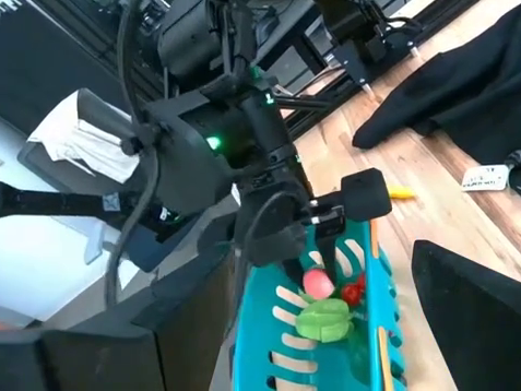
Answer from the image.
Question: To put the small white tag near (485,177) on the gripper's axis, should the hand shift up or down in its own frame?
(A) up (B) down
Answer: (B) down

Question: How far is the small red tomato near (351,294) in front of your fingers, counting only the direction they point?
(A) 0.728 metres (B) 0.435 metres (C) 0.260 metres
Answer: (C) 0.260 metres

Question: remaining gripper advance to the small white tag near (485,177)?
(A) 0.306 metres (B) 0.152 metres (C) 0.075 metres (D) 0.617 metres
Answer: (A) 0.306 metres

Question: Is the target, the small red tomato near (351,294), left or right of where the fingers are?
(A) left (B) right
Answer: (B) right

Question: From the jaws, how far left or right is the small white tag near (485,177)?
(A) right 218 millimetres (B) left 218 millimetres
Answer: (A) right 218 millimetres

